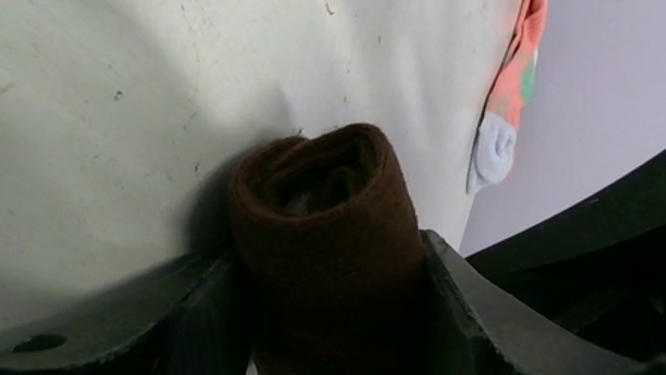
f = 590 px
the dark brown knit sock depth estimate ... 4.6 in
